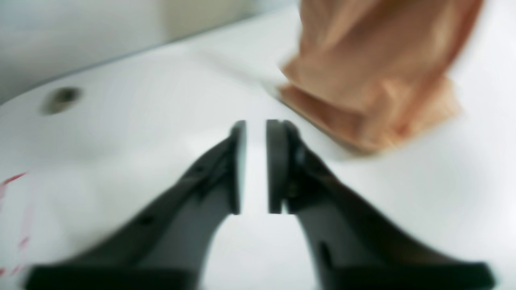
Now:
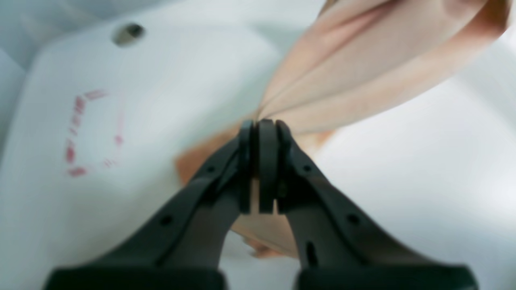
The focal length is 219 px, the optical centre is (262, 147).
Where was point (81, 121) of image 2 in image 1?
out of view
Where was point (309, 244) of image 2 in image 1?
on the gripper
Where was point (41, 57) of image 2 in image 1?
out of view
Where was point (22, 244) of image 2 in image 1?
out of view
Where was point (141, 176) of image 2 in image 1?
out of view
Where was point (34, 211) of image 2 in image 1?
out of view
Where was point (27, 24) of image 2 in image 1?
out of view
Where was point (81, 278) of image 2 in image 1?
on the gripper
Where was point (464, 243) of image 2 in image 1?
out of view
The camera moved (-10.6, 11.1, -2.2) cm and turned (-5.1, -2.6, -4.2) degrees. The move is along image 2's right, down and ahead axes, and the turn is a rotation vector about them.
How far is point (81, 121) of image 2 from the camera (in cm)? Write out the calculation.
In image 1: out of view, so can't triangulate
Estimated depth ~ 40.2 cm
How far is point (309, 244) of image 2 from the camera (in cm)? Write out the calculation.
In image 1: it moves with the camera, so can't triangulate
Estimated depth ~ 8.0 cm
